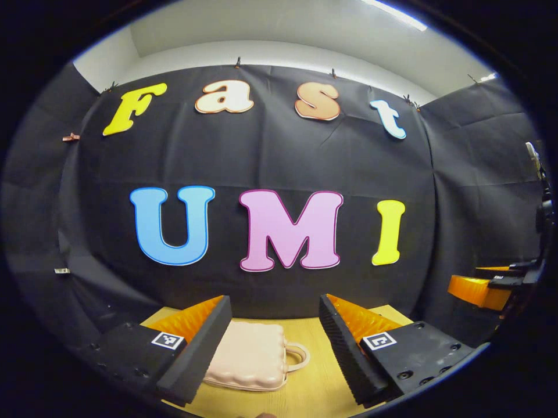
Input: Estimate how far from the lens point 227,261 is.
Output: 60.6 centimetres.
Input: Estimate the camera's range to point 311,86.
Output: 68.0 centimetres.
Input: Point 397,253 — depth?
Output: 67.9 centimetres.
